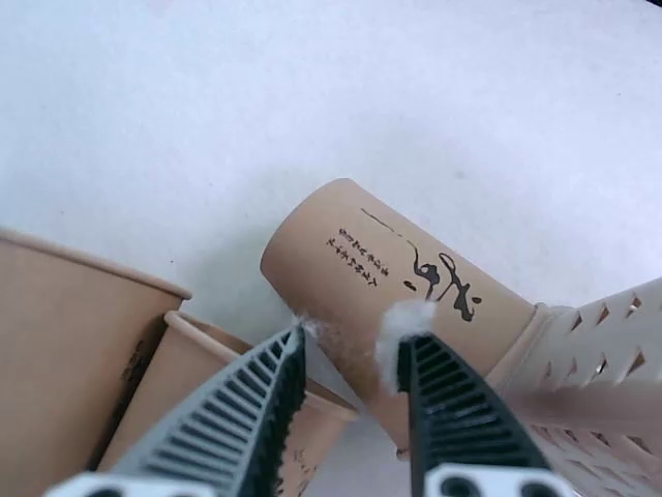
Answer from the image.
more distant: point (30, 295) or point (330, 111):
point (330, 111)
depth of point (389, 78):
25.0 cm
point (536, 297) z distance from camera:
22.1 cm
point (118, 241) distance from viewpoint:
20.4 cm
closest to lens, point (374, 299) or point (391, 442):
point (374, 299)
